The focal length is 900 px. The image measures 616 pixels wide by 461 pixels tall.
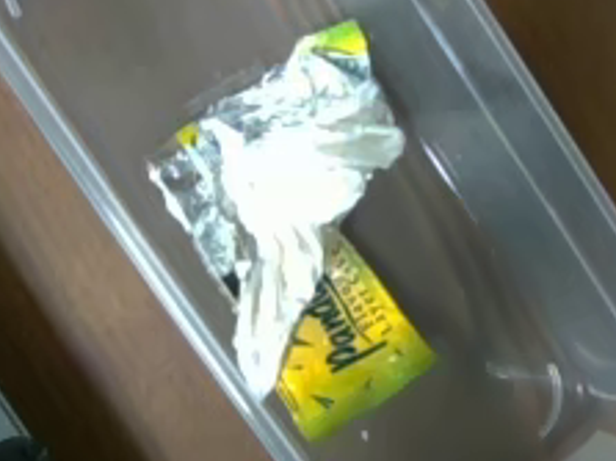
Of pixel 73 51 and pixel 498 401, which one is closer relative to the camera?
pixel 73 51

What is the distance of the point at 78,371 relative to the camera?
1.148ft

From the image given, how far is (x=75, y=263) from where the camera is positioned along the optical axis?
351mm

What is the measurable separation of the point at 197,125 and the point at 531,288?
0.500 ft

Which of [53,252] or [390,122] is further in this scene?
[53,252]

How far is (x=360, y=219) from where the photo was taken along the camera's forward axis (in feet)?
1.224

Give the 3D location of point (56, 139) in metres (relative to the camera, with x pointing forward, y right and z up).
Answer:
(0.288, -0.074, 0.028)

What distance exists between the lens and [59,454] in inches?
13.68

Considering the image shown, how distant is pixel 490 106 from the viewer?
30.8cm

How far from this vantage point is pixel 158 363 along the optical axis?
1.164 ft

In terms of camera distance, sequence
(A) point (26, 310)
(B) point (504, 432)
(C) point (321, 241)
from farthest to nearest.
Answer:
(B) point (504, 432) → (A) point (26, 310) → (C) point (321, 241)

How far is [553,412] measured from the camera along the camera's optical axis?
1.260 feet

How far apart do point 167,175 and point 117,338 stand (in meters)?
0.064

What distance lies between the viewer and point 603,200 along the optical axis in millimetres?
286

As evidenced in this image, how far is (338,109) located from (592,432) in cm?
17.7

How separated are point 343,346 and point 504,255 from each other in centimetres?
8.5

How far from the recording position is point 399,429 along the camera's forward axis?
37.2 cm

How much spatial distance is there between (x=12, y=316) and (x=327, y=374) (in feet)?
0.374

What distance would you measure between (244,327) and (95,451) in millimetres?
79

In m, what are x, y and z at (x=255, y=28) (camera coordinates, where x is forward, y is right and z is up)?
(0.367, -0.020, 0.082)

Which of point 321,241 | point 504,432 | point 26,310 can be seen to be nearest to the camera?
point 321,241

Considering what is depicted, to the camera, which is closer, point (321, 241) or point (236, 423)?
point (321, 241)

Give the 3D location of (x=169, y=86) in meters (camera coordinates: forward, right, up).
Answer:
(0.360, -0.052, 0.056)
